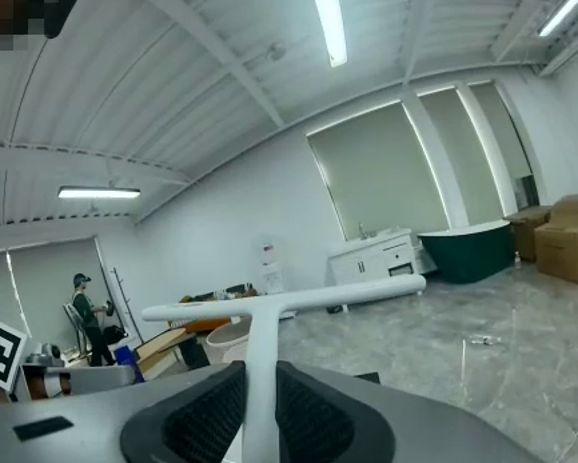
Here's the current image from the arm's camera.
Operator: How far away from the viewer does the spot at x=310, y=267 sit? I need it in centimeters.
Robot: ~315.6 cm.
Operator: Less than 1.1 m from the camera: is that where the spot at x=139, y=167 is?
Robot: Nope.
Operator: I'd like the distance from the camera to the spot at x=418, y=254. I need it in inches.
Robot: ~104.0 in.
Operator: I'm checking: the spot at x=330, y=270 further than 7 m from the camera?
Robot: Nope.
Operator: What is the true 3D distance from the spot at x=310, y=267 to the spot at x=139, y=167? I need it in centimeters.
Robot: ~301.0 cm.
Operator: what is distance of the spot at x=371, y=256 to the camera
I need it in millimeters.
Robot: ~2401 mm.
